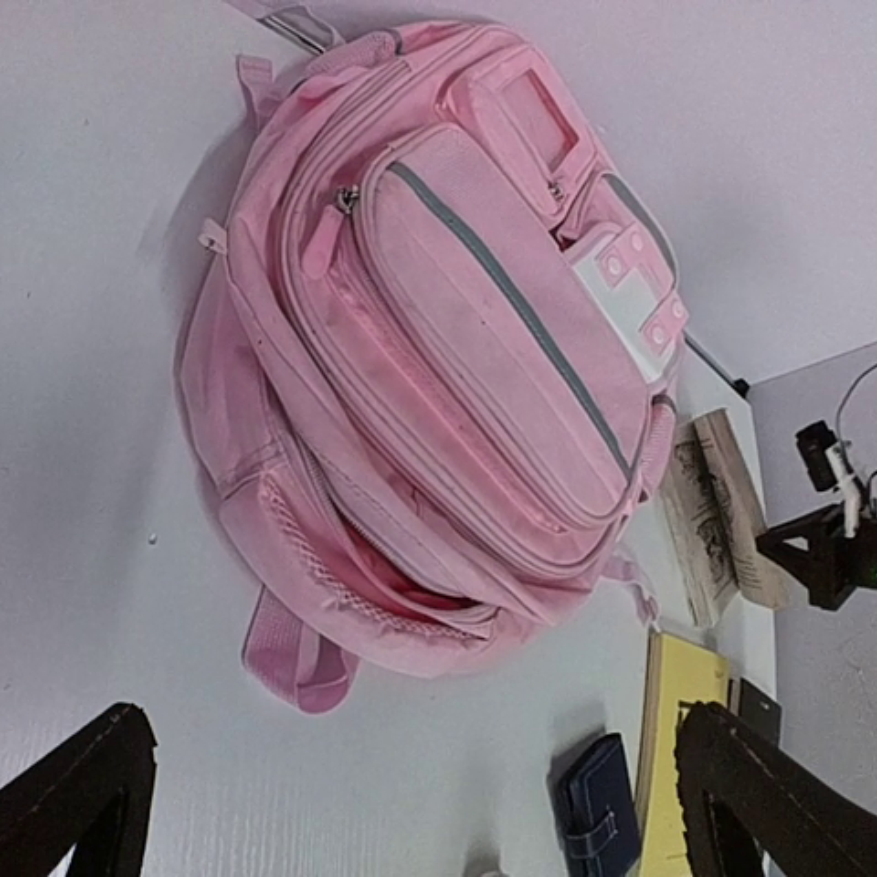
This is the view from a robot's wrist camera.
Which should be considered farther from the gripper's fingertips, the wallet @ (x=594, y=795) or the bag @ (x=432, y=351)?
wallet
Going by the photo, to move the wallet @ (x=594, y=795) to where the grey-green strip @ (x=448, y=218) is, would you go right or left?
left
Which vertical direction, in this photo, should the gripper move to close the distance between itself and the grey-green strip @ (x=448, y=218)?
up
